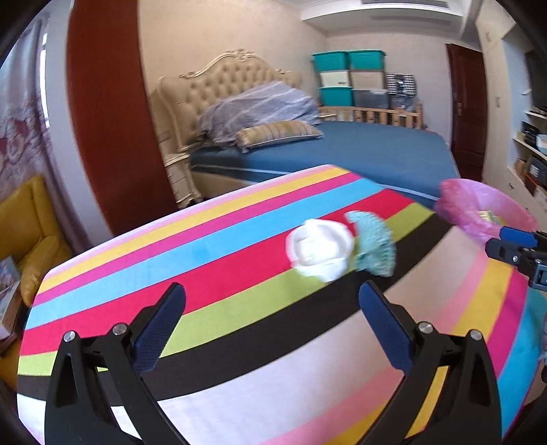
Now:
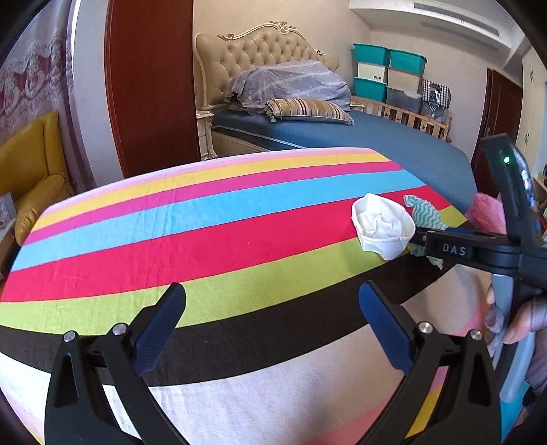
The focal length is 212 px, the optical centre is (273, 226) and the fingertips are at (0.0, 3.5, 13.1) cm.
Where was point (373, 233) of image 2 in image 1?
[309, 260]
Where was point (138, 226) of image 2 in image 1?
[123, 282]
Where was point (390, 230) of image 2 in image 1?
[326, 253]
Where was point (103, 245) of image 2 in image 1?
[98, 301]
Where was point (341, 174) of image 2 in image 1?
[294, 201]
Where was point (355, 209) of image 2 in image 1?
[294, 239]
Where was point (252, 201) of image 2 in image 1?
[209, 247]
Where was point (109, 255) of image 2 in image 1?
[104, 309]
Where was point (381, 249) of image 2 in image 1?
[316, 274]
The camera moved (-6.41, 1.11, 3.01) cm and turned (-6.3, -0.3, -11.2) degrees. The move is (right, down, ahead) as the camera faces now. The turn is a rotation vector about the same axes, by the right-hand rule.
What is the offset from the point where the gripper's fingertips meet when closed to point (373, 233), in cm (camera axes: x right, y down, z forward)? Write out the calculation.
Same point in image 1: (309, 260)
Lens distortion: too large to triangulate
Estimated depth ~ 18.7 cm
Right of the camera ~ 9.6 cm
Down from the camera ~ 0.7 cm
From the fingertips = (right, down, depth) - fingertips = (9.6, 0.7, 18.7) - (0.0, 3.5, 13.1) = (9.6, -2.8, 5.6) cm
Between the fingers? no
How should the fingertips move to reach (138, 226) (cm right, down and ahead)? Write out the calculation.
Same point in image 1: (123, 282)
Lens distortion: too large to triangulate
Estimated depth ~ 22.6 cm
Right of the camera ~ -16.8 cm
Down from the camera ~ 0.0 cm
From the fingertips = (right, down, depth) - fingertips = (-16.8, 0.0, 22.6) - (0.0, 3.5, 13.1) = (-16.8, -3.5, 9.5) cm
Between the fingers? no
